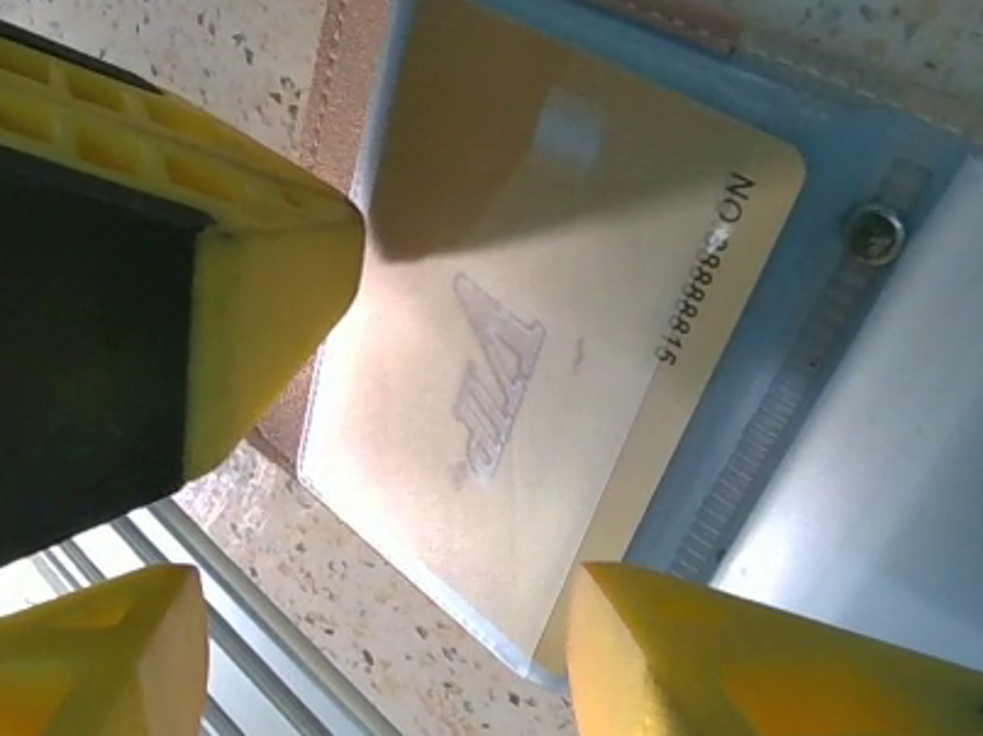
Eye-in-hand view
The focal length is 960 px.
The yellow credit card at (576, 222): left or right of the hand? Answer: Right
Up or down, going by the wrist camera, to point the end effector at the yellow credit card? Answer: Up
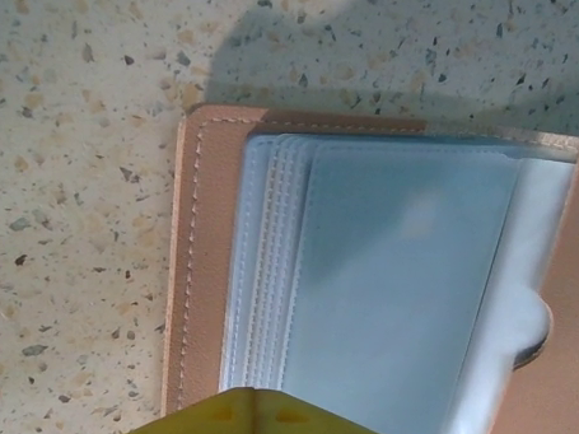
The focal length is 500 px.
The brown card holder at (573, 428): left or right of the hand? Answer: Right
Up or down, going by the wrist camera, to point the end effector at the brown card holder? Answer: Down
